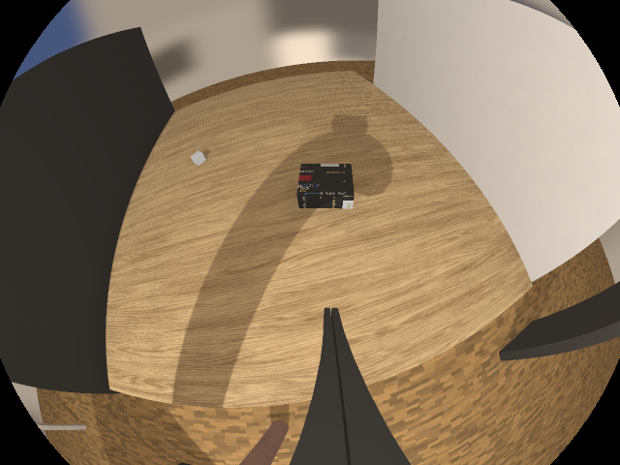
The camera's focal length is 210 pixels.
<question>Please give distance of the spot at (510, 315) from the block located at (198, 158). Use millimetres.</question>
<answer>I'd say 1847 millimetres.</answer>
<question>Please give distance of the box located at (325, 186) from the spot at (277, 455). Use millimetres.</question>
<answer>I'd say 1288 millimetres.</answer>
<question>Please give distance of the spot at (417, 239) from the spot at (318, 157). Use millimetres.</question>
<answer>I'd say 277 millimetres.</answer>
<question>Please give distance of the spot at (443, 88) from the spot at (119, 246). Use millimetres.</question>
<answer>I'd say 1080 millimetres.</answer>
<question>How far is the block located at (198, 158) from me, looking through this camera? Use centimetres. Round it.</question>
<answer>Estimated at 47 centimetres.</answer>
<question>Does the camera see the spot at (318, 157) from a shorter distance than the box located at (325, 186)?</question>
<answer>no</answer>
